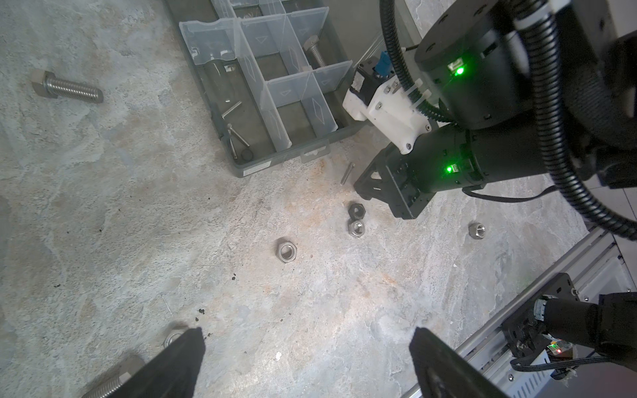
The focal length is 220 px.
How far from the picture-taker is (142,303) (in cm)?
22.9

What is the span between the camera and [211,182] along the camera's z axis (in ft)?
0.876

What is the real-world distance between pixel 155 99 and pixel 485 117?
12.75 inches

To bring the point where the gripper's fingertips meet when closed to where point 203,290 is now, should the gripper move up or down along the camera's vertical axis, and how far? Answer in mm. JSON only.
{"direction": "down", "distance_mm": 32}

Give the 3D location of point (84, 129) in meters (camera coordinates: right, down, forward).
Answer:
(-0.236, -0.080, 0.235)

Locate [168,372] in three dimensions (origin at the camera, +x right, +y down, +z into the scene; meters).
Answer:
(-0.043, 0.046, 0.068)

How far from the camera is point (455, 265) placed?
36.6cm

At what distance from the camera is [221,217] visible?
26.5 centimetres

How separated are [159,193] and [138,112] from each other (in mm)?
91

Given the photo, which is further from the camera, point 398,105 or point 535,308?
point 535,308

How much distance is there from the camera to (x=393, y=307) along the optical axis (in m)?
0.319

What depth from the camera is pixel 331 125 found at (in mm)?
280

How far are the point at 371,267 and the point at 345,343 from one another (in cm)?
9.9

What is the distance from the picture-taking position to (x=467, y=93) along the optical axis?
144 mm

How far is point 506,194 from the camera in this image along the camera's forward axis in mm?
434

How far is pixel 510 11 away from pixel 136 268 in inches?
13.43

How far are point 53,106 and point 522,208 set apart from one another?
72.3 centimetres

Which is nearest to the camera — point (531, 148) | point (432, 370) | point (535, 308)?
point (432, 370)

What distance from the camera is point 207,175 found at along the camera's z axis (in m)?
0.267

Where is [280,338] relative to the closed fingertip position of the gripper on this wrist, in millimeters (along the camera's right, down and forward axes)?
(-33, 91, 172)

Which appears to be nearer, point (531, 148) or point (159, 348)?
point (531, 148)

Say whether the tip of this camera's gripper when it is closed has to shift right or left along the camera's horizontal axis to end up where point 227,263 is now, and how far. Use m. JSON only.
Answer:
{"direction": "left", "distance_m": 0.094}

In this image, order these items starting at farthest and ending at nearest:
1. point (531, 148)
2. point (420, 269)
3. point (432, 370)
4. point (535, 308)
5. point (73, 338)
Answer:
point (535, 308), point (420, 269), point (73, 338), point (531, 148), point (432, 370)

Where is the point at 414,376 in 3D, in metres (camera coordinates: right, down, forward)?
(0.148, 0.219, 0.313)

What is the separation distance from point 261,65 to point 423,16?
354 millimetres

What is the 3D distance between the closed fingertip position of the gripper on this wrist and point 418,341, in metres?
0.045

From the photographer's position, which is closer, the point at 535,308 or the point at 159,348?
the point at 159,348
